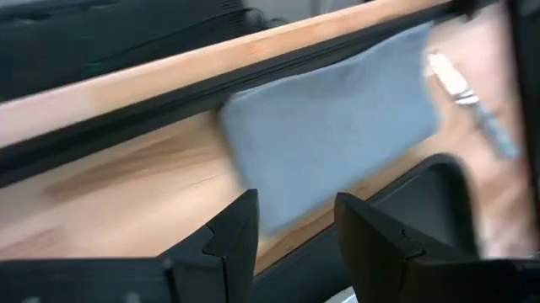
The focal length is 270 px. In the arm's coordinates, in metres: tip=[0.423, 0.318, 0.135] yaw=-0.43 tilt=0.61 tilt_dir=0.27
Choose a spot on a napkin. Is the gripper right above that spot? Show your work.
Napkin: at (329, 135)
Spot straight below the gripper: (217, 183)
Offset right in the image ≈ 0.098 m
Offset up in the image ≈ 0.041 m
Image right, in the arm's axes = (cos(yaw), sin(yaw)) = (cos(-0.43), sin(-0.43)) = (0.909, -0.417)
Image up, in the arm's axes = (-sin(yaw), cos(yaw)) = (0.417, 0.909)
Move = offset right × image right + offset up × image up = 0.098 × (0.909, -0.417) + 0.041 × (0.417, 0.909) = (0.106, -0.004) m
Goal = tip + move = (0.423, 0.318) + (0.106, -0.004) = (0.529, 0.314) m
Distance to move = √(0.106² + (-0.004)²) = 0.106 m
Lined up (within 0.02 m)? 0.106 ≥ 0.02, so no
